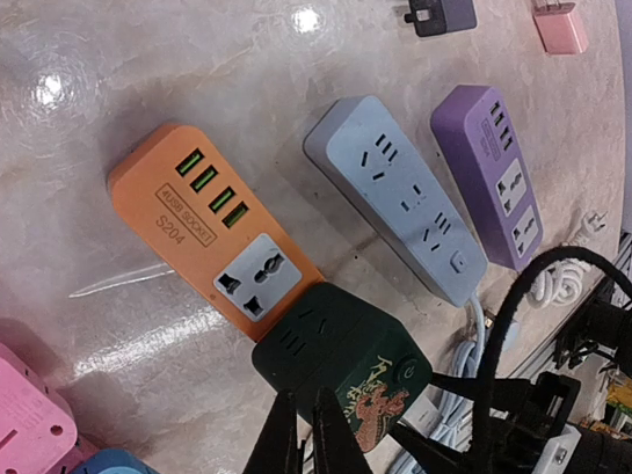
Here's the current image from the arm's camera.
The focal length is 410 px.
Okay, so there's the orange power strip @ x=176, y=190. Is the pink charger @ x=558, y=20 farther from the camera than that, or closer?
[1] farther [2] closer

[1] farther

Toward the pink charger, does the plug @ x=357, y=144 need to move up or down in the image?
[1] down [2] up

[2] up

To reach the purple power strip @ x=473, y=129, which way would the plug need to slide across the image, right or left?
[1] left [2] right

[2] right

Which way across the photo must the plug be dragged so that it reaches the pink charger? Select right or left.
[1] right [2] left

[1] right

